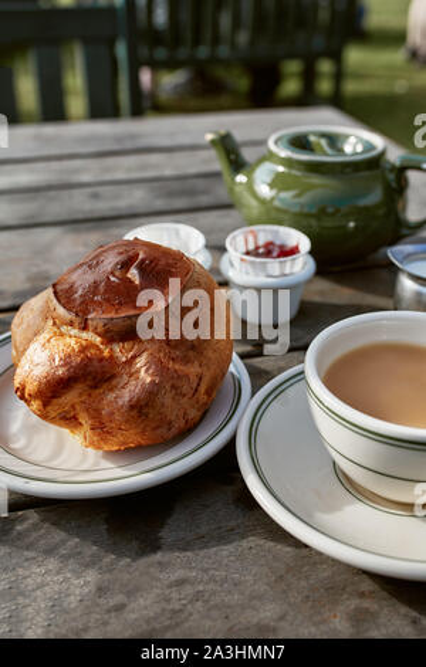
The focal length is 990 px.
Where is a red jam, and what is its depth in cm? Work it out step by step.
Location: (273, 250)
Edges: (244, 253), (298, 249)
Size in pixels = sqrt((298 - 244)**2 + (253 - 249)**2) = 54 px
Actual size ~ 3.6 cm
Distance = focal length * actual size / size in pixels = 990 * 3.6 / 54 = 66.0 cm
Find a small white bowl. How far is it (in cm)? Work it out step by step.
Location: (257, 293)
Edges: (230, 294), (303, 290)
Size in pixels = sqrt((303 - 230)**2 + (294 - 290)**2) = 73 px
Actual size ~ 4.7 cm
Distance = focal length * actual size / size in pixels = 990 * 4.7 / 73 = 63.7 cm
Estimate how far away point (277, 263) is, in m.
0.637
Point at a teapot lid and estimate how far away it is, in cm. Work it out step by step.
Location: (325, 144)
Edges: (269, 142), (384, 145)
Size in pixels = sqrt((384 - 269)**2 + (145 - 142)**2) = 115 px
Actual size ~ 8.3 cm
Distance = focal length * actual size / size in pixels = 990 * 8.3 / 115 = 71.5 cm
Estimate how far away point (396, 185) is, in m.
0.700
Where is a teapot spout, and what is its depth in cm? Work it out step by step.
Location: (227, 155)
Edges: (219, 131), (232, 188)
Size in pixels = sqrt((232 - 219)**2 + (188 - 131)**2) = 58 px
Actual size ~ 4.3 cm
Distance = focal length * actual size / size in pixels = 990 * 4.3 / 58 = 73.4 cm
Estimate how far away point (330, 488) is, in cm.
50.5
